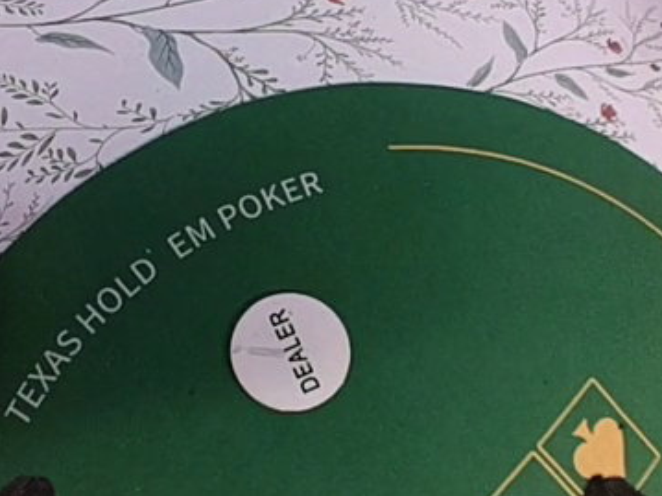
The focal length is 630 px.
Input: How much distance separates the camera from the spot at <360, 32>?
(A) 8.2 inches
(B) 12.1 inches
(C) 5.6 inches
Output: (B)
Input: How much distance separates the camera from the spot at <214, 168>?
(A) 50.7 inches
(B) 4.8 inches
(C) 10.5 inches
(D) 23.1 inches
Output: (C)
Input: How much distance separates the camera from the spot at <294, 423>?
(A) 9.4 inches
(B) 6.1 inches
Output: (A)
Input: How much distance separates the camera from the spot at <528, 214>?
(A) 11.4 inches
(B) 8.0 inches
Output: (A)
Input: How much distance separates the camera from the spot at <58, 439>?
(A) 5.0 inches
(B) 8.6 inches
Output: (B)
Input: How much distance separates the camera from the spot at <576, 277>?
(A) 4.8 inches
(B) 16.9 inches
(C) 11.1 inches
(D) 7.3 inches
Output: (C)
